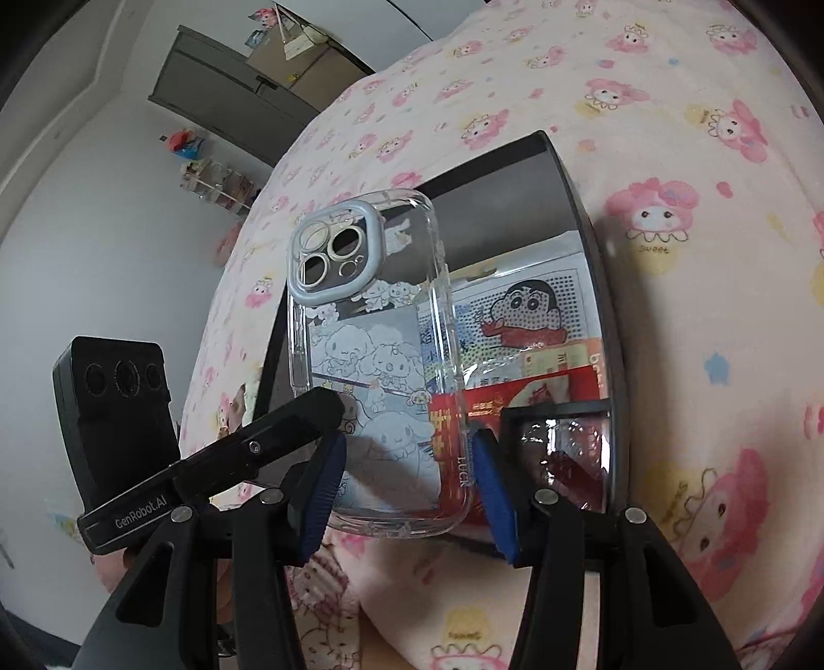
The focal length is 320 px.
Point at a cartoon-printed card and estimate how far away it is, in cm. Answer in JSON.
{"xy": [367, 356], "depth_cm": 13.3}
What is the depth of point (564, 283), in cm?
19.1
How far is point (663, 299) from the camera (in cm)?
15.8
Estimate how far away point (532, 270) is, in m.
0.21
